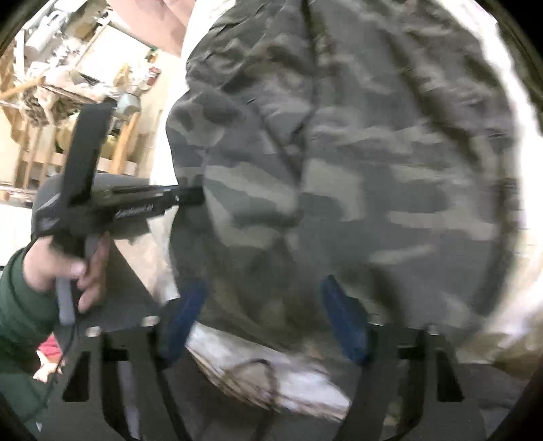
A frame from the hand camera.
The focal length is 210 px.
Tell me the distance from the viewpoint to pixel (421, 227). In mm, please.
127
Is the pants at (373, 170) more remote from the camera than pixel (156, 125)? Reply YES or NO.
NO
What is the depth value of pixel (210, 73)? In mm, please.
237
How far do you reckon pixel (421, 227) is from the pants at (373, 170)? In mm, please.
60
From where the camera stands, is pixel (130, 132) or pixel (376, 187) closer?
pixel (376, 187)
How far does the camera sit from pixel (348, 197)? In mm, please.
156
Can you measure pixel (376, 187) to pixel (130, 132)? In mm, please.
1521
